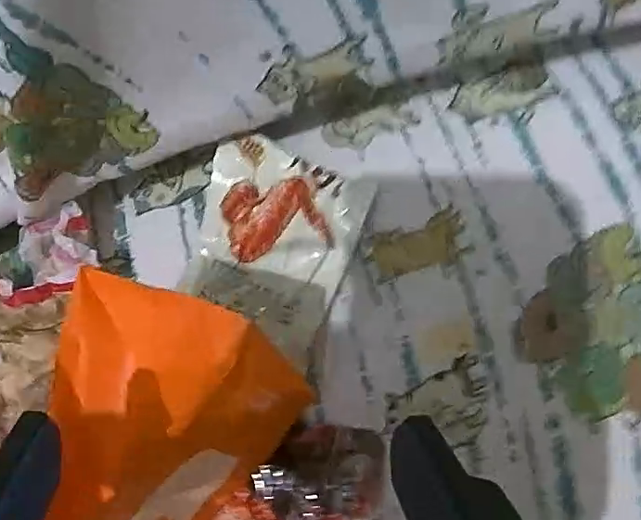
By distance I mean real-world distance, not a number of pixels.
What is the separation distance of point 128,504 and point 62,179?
141 mm

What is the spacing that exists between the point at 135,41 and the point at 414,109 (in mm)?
133

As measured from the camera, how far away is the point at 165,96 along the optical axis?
0.655 ft

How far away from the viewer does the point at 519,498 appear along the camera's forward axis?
7.51 inches

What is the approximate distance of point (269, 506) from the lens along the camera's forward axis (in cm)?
20.6

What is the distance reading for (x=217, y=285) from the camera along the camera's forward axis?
23.7 cm

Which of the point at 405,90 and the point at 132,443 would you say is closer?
the point at 132,443

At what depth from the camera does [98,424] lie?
0.14m

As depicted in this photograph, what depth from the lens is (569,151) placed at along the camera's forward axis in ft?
0.76

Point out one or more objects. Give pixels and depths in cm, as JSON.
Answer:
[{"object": "crumpled foil wrapper", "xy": [306, 516], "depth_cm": 20.4}, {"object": "sauce packet", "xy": [270, 228], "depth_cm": 23.9}, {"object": "orange box", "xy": [159, 423], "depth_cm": 13.9}]

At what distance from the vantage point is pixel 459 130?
24.6 centimetres

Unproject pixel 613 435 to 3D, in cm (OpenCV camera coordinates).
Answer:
(11.4, 6.4, 18.9)

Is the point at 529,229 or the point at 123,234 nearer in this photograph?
the point at 529,229

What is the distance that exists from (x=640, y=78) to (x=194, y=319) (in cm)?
23.0

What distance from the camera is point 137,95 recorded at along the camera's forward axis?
195 mm

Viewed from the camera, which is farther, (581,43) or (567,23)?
(581,43)

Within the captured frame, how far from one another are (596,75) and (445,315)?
0.448ft

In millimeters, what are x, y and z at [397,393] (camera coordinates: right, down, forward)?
(31, 51, 217)
